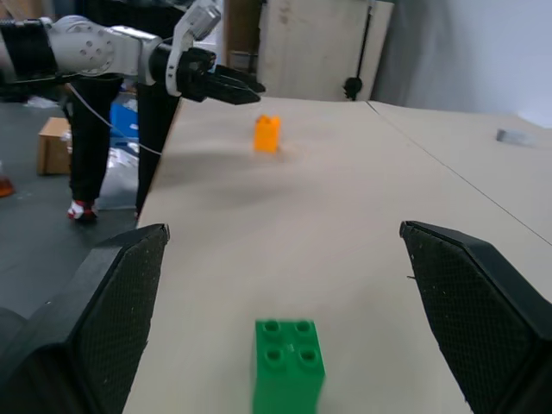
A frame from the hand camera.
line length the spot at (x=250, y=89) to the green cube near (x=290, y=362) ... 33.0 centimeters
point-to-point distance the spot at (x=312, y=349)–the spot at (x=115, y=375) ... 11.1 centimeters
more distant: the green cube near (x=290, y=362) or the spot at (x=179, y=74) ... the spot at (x=179, y=74)
point-to-point distance the spot at (x=179, y=74)–the spot at (x=258, y=388) ... 34.0 centimeters
the spot at (x=121, y=257) camera range ... 7.3 centimeters
